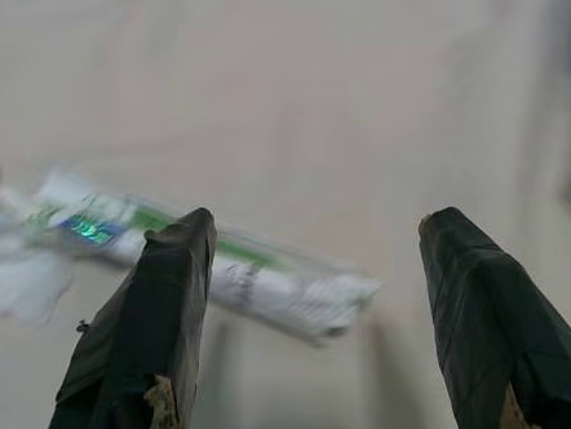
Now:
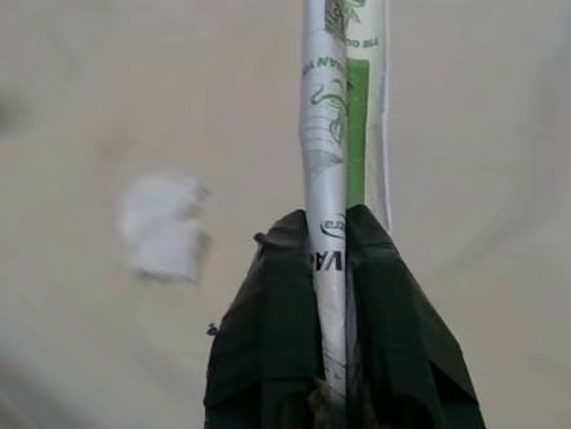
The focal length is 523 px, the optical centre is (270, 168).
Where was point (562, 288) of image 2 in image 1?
hidden
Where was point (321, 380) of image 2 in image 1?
on the gripper
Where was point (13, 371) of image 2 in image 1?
out of view
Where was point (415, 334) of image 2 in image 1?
on the gripper
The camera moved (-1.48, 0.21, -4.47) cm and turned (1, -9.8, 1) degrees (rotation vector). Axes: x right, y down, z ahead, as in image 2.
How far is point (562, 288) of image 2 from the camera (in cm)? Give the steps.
Same point in image 1: hidden, so can't triangulate
Depth ≈ 22.0 cm
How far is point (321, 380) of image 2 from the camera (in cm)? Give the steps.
Same point in image 1: it moves with the camera, so can't triangulate
Depth ≈ 6.3 cm
